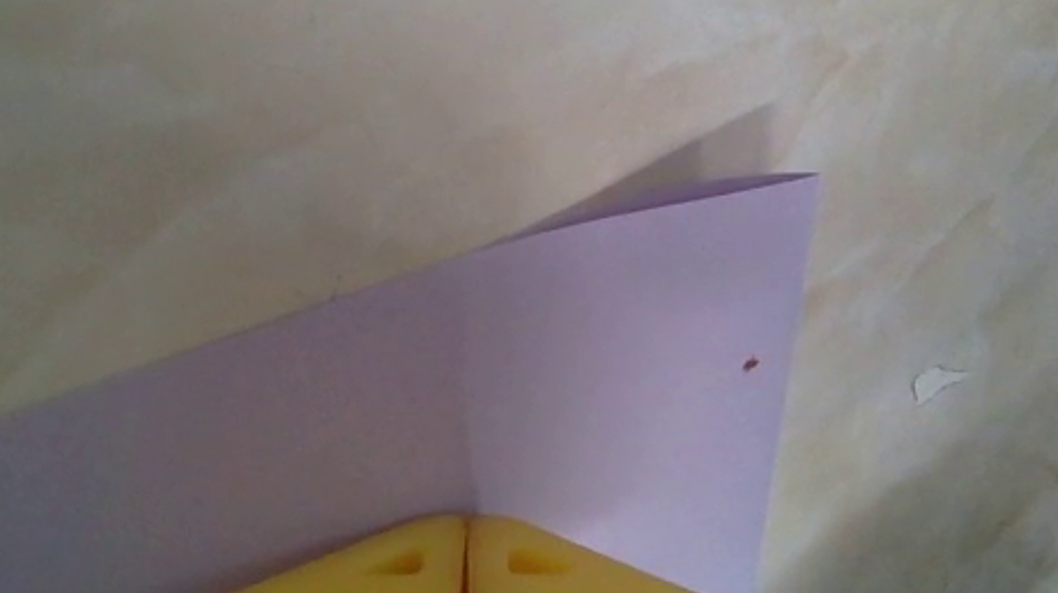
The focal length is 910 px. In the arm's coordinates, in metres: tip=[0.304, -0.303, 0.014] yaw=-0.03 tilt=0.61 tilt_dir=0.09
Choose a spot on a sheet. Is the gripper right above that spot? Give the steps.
Sheet: at (610, 364)
Where the gripper would land: (462, 558)
Error right in the image ≈ 0.018 m
Error up in the image ≈ 0.019 m
Image right, in the arm's axes = (cos(yaw), sin(yaw)) = (cos(-0.03), sin(-0.03)) = (1.000, -0.030)
Image up, in the arm's axes = (-sin(yaw), cos(yaw)) = (0.030, 1.000)
Move = error right × image right + error up × image up = 0.018 × (1.000, -0.030) + 0.019 × (0.030, 1.000) = (0.019, 0.018) m
Target = tip + move = (0.304, -0.303) + (0.019, 0.018) = (0.323, -0.285) m
Distance to move = √(0.019² + 0.018²) = 0.026 m
Lined up (within 0.02 m)? 0.026 ≥ 0.02, so no
